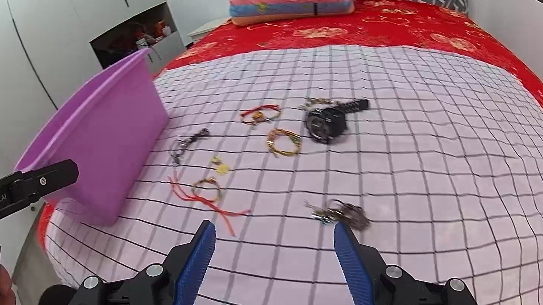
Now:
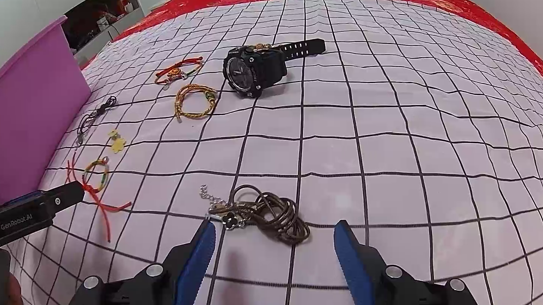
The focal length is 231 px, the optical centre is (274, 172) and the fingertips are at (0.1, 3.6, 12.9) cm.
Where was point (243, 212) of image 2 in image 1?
[334, 214]
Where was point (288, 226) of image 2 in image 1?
[360, 220]
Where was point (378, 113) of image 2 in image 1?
[405, 157]
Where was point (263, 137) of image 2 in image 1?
[337, 171]
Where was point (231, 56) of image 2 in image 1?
[312, 115]
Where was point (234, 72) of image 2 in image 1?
[314, 125]
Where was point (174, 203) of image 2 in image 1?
[286, 209]
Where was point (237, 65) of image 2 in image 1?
[317, 122]
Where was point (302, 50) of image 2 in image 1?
[354, 107]
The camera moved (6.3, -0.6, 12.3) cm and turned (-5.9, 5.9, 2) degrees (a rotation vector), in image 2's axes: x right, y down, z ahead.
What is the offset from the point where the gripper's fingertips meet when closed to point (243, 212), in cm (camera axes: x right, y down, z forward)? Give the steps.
Same point in image 1: (334, 214)
Lens distortion: small
Corrected for the turn = (334, 214) rotated by (5.9, -5.9, -2) degrees = (310, 188)
Parallax in x = 310 - 243 = 67 px
Pixels from centre = 310 - 274 = 36 px
Depth = (focal length * move right - pixels from centre * move ahead) / parallax = (231 * 6.3 - 36 * 12.3) / 67 = (1455.3 - 442.8) / 67 = 1012.5 / 67 = 15.1 cm
Right of the camera = (x - centre x) * depth / focal length = (243 - 274) * 15.1 / 231 = -2.0 cm
Down from the camera = (y - centre y) * depth / focal length = (212 - 172) * 15.1 / 231 = 2.6 cm
Offset = (right, down, depth) - fingertips = (-2.0, 2.6, 15.1) - (0.1, 3.6, 12.9) = (-2.1, -1.0, 2.2) cm
Between the fingers? no
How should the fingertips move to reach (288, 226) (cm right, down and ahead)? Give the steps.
Same point in image 1: (360, 220)
Lens distortion: too large to triangulate
Estimated depth ≈ 13.2 cm
Right of the camera = (x - centre x) * depth / focal length = (288 - 274) * 13.2 / 231 = 0.8 cm
Down from the camera = (y - centre y) * depth / focal length = (226 - 172) * 13.2 / 231 = 3.1 cm
Offset = (right, down, depth) - fingertips = (0.8, 3.1, 13.2) - (0.1, 3.6, 12.9) = (0.7, -0.5, 0.3) cm
Between the fingers? yes
